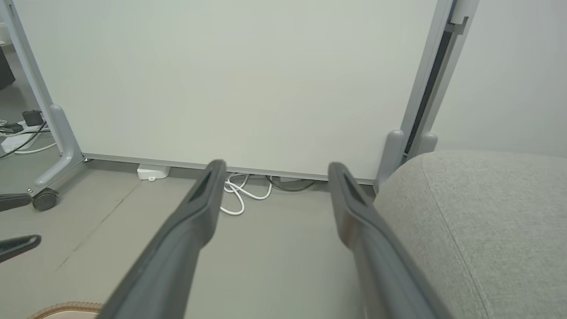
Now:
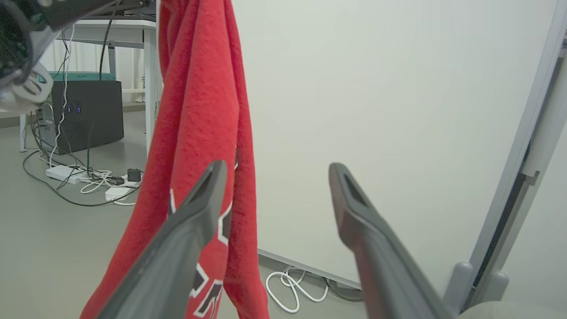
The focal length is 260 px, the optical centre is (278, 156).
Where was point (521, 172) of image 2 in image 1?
[449, 23]
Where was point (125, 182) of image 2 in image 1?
[24, 128]
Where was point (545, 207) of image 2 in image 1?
[472, 57]
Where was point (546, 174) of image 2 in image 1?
[475, 19]
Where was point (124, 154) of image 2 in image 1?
[23, 99]
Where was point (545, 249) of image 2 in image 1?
[471, 103]
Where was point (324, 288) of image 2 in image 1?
[268, 185]
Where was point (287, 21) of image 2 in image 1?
out of view
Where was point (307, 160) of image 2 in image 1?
[219, 47]
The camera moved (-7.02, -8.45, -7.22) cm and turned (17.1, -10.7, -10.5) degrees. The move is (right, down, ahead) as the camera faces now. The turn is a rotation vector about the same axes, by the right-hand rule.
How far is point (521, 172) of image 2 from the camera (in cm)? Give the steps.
Match in image 1: (449, 23)
Lens distortion: too large to triangulate
Estimated depth ≈ 55.4 cm
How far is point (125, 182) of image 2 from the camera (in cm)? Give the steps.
Match in image 1: (24, 128)
Lens distortion: too large to triangulate
Estimated depth ≈ 134.9 cm
